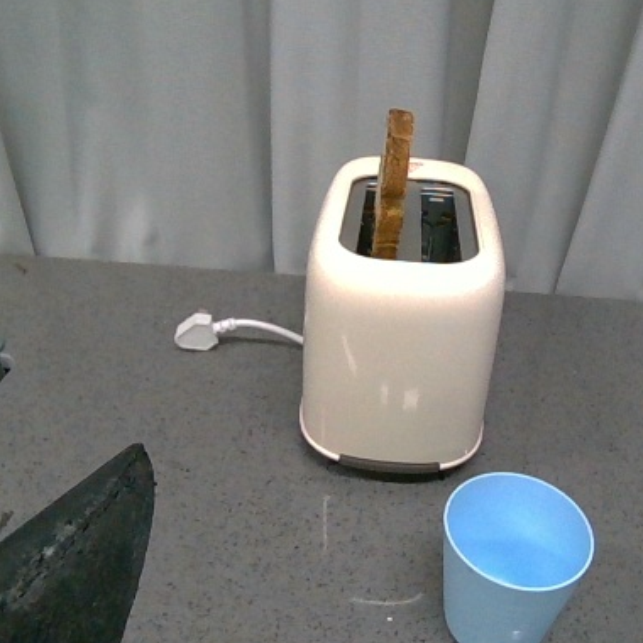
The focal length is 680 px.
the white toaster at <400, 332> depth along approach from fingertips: 28.6 centimetres
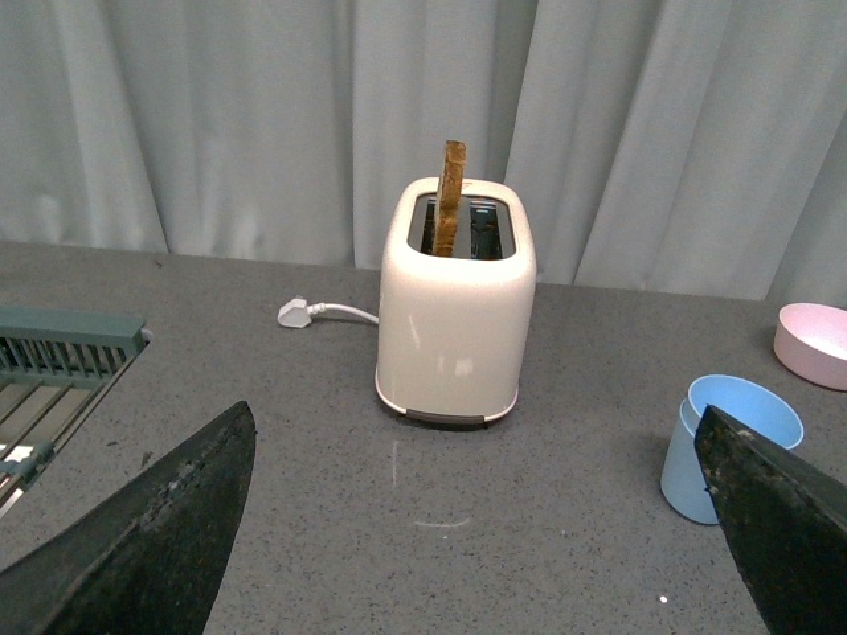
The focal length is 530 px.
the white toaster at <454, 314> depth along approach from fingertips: 28.4 centimetres
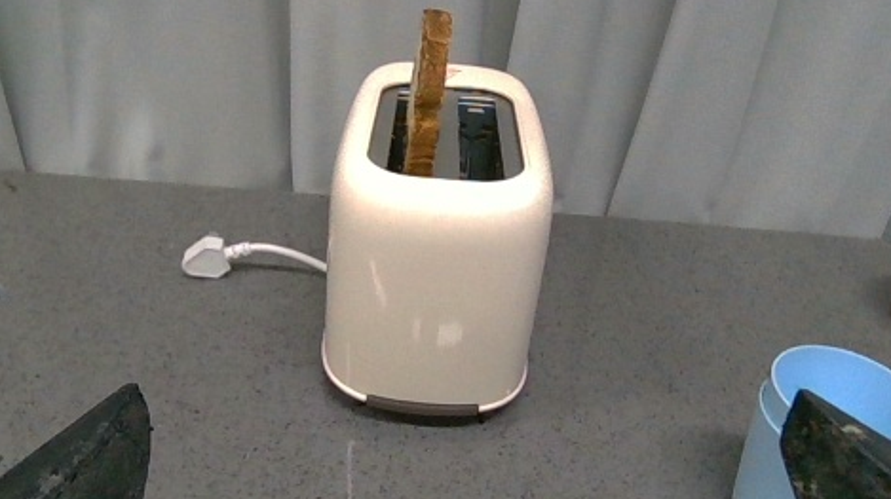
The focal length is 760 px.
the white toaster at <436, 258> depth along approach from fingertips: 28.4 centimetres
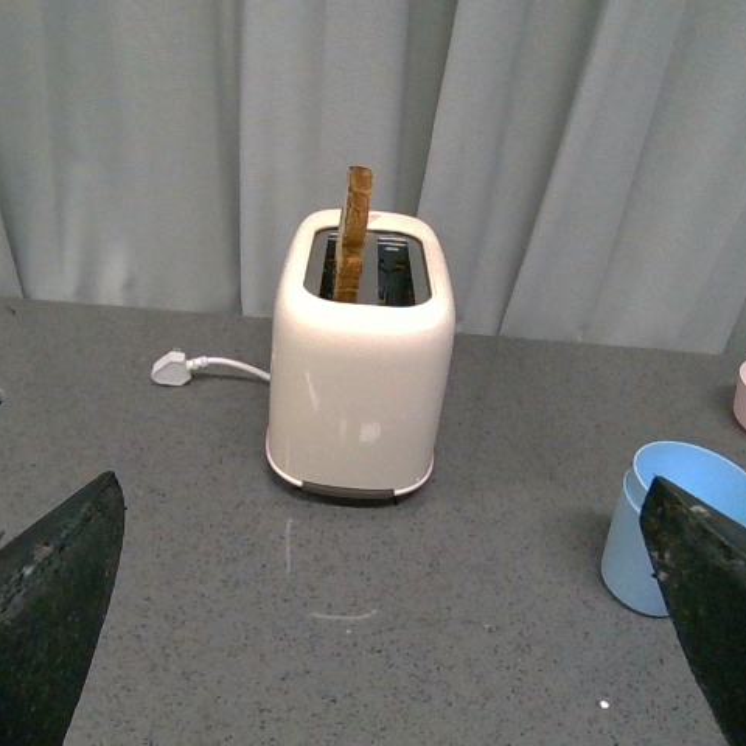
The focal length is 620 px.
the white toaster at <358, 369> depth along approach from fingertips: 28.4 centimetres
